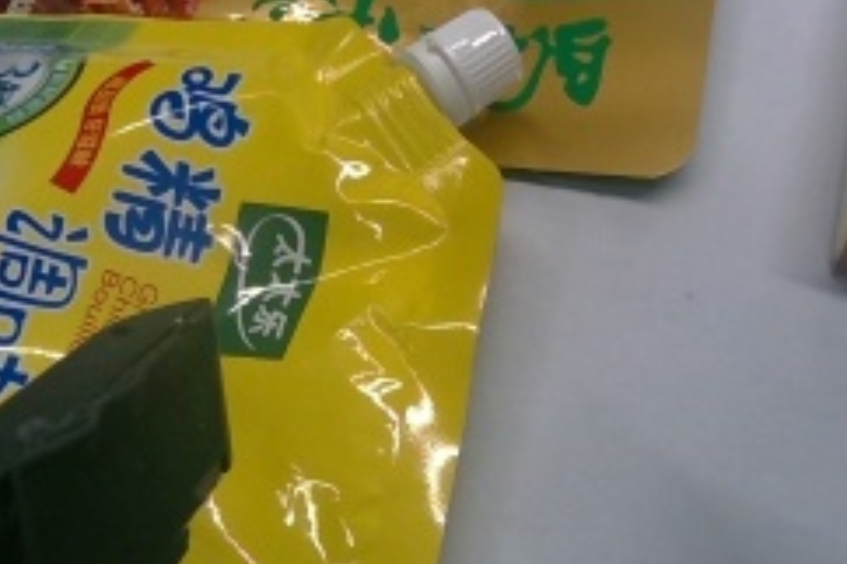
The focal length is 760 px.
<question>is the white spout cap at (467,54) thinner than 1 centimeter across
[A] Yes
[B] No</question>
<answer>[B]</answer>
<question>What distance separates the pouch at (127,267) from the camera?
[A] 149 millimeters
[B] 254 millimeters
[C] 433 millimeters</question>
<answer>[A]</answer>
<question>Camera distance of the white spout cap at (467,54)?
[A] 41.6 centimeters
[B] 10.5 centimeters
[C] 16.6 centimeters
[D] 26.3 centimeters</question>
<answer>[C]</answer>
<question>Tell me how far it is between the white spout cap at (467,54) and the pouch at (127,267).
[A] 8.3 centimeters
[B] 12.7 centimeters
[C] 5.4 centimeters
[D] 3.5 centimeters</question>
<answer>[A]</answer>
